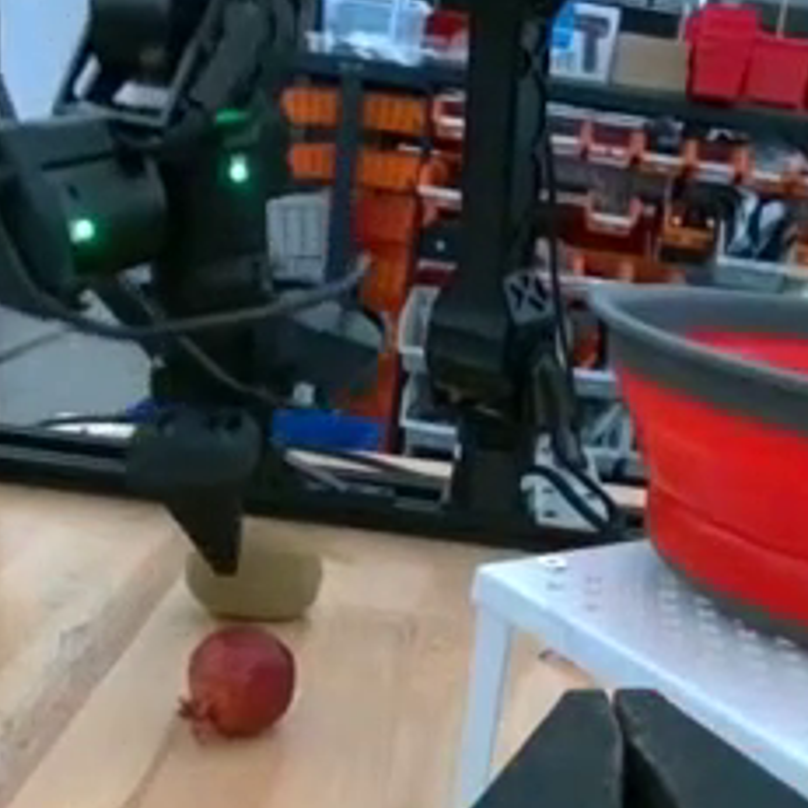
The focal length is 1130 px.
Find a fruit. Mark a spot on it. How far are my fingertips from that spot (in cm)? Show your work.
Where the fingertips would meet: at (604, 732), depth ≈ 10.9 cm
Fruit: at (236, 704), depth ≈ 48.4 cm
Forward = object depth − fingertip depth = 48.4 − 10.9 = 37.5 cm
Right of the fingertips ≈ -12.2 cm
Down from the fingertips ≈ 5.2 cm
Straight-line distance = √(forward² + right² + down²) = √(37.5² + (-12.2)² + 5.2²) = 39.8 cm
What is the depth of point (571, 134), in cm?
224.7
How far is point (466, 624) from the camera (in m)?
0.65
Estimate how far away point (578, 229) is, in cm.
232.4
